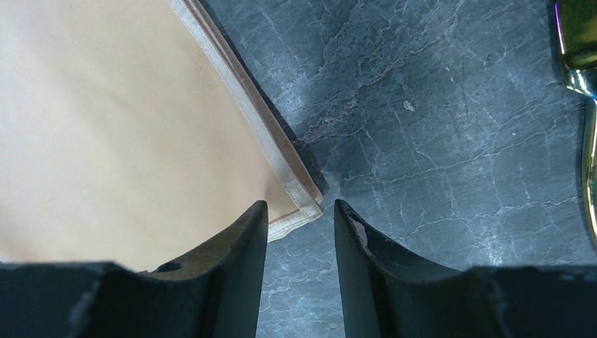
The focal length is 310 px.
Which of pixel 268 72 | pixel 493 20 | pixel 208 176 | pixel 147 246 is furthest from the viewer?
pixel 147 246

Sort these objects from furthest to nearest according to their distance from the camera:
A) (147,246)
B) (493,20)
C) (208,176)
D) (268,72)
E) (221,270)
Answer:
(147,246) > (208,176) > (268,72) > (493,20) > (221,270)

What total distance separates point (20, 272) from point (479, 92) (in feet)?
0.468

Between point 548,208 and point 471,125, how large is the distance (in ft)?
0.184

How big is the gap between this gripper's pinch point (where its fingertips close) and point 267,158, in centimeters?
2.9

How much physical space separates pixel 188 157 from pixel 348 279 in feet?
0.363

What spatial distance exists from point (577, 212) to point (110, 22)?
0.760 feet

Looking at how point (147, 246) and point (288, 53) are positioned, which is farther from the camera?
point (147, 246)

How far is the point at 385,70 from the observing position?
0.126 m

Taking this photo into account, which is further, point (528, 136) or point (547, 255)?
point (547, 255)

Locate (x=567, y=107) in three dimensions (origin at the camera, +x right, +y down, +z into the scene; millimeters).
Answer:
(104, -25, 119)

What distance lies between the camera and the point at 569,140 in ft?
0.406

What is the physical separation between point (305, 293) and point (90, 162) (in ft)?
0.512

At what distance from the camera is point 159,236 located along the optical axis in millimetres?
200

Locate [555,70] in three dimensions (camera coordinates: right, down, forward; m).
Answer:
(0.095, -0.038, 0.114)

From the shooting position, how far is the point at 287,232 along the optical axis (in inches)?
6.84

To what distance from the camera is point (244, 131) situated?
5.96 inches

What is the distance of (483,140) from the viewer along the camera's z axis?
13.1 centimetres

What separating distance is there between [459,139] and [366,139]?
1.58 inches

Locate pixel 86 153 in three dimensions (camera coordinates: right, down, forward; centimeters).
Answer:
(-13.0, -1.0, 18.0)

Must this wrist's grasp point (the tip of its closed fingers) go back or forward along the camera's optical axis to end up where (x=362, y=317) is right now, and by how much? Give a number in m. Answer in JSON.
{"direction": "back", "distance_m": 0.072}

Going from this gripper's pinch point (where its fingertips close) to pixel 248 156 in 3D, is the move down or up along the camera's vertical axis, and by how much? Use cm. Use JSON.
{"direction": "up", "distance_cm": 2.5}

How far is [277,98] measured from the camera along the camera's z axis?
141mm

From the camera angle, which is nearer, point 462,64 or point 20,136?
point 462,64

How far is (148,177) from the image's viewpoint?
179 mm

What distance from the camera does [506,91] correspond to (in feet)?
0.395

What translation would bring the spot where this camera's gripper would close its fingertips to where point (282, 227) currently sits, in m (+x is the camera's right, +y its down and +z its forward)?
(-0.010, 0.014, 0.022)
